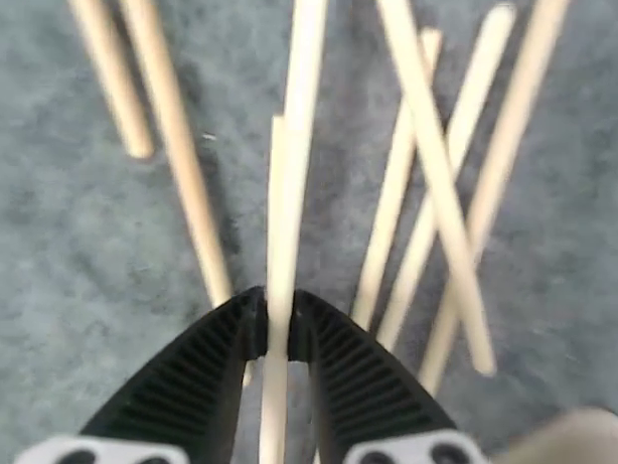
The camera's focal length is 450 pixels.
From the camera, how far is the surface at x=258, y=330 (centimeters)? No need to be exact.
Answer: The surface at x=258, y=330 sits about 12 centimeters away.
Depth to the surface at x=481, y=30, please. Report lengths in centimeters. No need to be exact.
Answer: 11 centimeters, roughly.
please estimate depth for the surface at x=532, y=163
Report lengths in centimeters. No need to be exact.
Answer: Around 12 centimeters.
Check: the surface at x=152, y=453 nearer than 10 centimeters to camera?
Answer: Yes
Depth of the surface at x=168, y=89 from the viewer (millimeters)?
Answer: Roughly 104 millimeters.
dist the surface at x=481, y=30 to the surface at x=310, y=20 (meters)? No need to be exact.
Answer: I get 0.05 meters.
